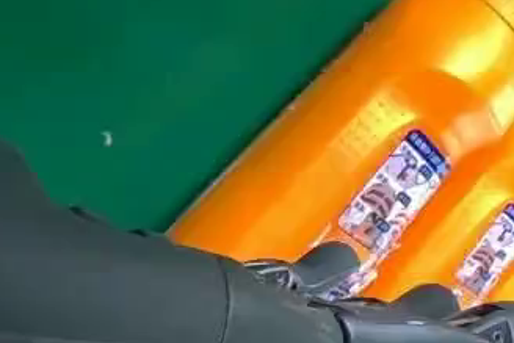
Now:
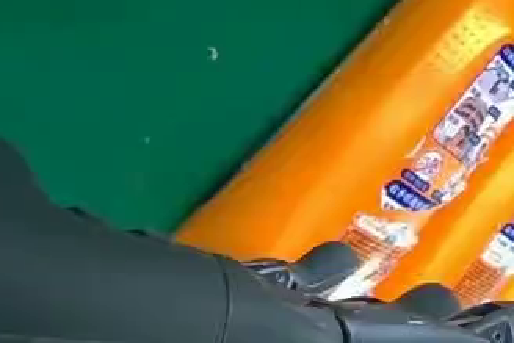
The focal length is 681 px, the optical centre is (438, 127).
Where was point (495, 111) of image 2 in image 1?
[405, 198]
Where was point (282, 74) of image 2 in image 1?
[183, 160]
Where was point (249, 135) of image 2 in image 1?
[147, 224]
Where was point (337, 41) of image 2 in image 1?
[243, 126]
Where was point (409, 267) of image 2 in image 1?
out of view
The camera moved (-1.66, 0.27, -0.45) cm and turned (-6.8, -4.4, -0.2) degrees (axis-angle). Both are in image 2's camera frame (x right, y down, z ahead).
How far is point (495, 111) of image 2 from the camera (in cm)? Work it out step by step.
In image 1: (405, 198)
Lens distortion: small
Corrected for the turn = (405, 198) rotated by (6.8, 4.4, 0.2) degrees = (457, 117)
Shift in x = 457 - 495 = -38 px
Pixels from centre = 457 - 438 = 19 px
Depth = (focal length · move right - pixels from centre · move ahead) / shift = (681 · (-1.66) - 19 · (-0.45)) / (-38) = (-1130.46 - (-8.55)) / (-38) = -1121.91 / (-38) = 29.5 cm
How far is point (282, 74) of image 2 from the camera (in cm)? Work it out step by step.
In image 1: (183, 160)
Lens distortion: small
Corrected for the turn = (183, 160) rotated by (6.8, 4.4, 0.2) degrees = (241, 78)
Shift in x = 241 - 282 = -41 px
Pixels from centre = 241 - 438 = -197 px
Depth = (focal length · move right - pixels from centre · move ahead) / shift = (681 · (-1.66) - (-197) · (-0.45)) / (-41) = (-1130.46 - 88.65) / (-41) = -1219.11 / (-41) = 29.7 cm
